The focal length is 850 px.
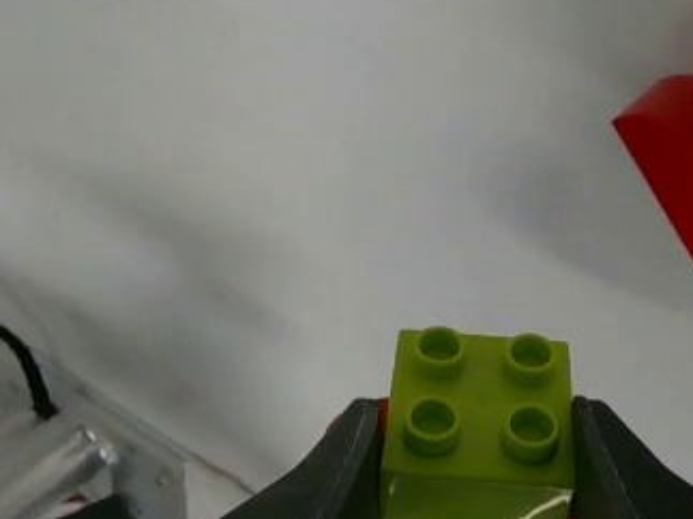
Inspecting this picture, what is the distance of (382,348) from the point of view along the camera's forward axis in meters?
0.363

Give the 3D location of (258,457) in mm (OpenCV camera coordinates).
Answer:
(-46, 107, 467)

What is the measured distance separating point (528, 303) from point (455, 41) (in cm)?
9.6

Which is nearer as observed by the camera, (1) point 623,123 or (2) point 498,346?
(2) point 498,346

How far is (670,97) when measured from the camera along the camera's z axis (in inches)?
8.45

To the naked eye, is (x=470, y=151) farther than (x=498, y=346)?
Yes

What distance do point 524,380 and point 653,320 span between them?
0.146m

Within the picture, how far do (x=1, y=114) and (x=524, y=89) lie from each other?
29.7 cm

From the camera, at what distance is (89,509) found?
31.7cm

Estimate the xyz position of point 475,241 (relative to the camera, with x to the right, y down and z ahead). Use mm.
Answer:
(47, -7, 303)

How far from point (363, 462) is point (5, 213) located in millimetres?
436

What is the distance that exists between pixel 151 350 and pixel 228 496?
3.77 inches

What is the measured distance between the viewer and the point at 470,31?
265 mm

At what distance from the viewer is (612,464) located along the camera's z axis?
0.101 m

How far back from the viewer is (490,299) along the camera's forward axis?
31.2 centimetres

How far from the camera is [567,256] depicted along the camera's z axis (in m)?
0.281

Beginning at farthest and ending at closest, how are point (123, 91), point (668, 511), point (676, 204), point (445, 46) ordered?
point (123, 91) → point (445, 46) → point (676, 204) → point (668, 511)

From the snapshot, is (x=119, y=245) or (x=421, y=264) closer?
(x=421, y=264)

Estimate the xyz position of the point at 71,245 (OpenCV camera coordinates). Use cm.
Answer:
(-14.2, -0.7, 47.6)

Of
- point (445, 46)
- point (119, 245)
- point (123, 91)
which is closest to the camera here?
point (445, 46)

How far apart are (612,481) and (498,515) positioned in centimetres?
4.4

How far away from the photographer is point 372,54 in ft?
0.962

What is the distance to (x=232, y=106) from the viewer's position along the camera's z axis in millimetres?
349
